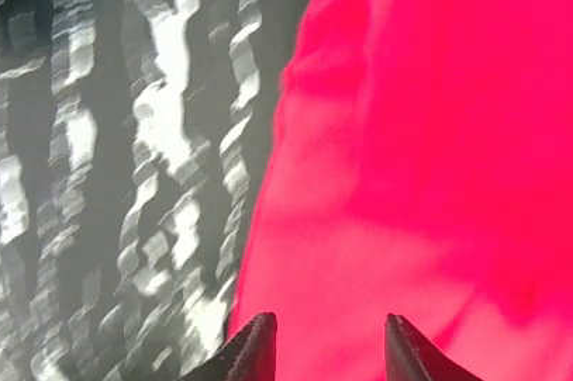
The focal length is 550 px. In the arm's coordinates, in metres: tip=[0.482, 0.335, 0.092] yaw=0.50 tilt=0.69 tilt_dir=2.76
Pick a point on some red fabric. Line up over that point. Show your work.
Red fabric: pixel (524, 162)
Spot straight below the gripper: (405, 257)
Offset right in the image ≈ 0.037 m
Offset up in the image ≈ 0.037 m
Image right, in the arm's axes = (cos(yaw), sin(yaw)) = (cos(0.50), sin(0.50)) = (0.878, 0.479)
Image up, in the arm's axes = (-sin(yaw), cos(yaw)) = (-0.479, 0.878)
Move = offset right * image right + offset up * image up = 0.037 * (0.878, 0.479) + 0.037 * (-0.479, 0.878) = (0.015, 0.050) m
Target = tip + move = (0.482, 0.335) + (0.015, 0.050) = (0.497, 0.385) m
Distance to move = sqrt(0.015^2 + 0.050^2) = 0.052 m
Lined up before moving (within 0.02 m)? 0.052 >= 0.02, so no
